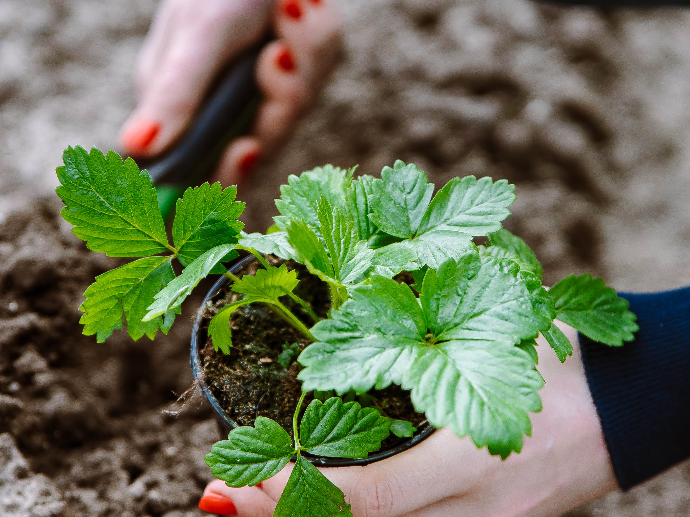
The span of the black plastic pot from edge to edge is 9.6 centimeters.
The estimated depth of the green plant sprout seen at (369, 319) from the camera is 43.3 centimeters.
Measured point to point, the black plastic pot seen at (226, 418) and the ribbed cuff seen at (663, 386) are 19.1 centimeters apart.
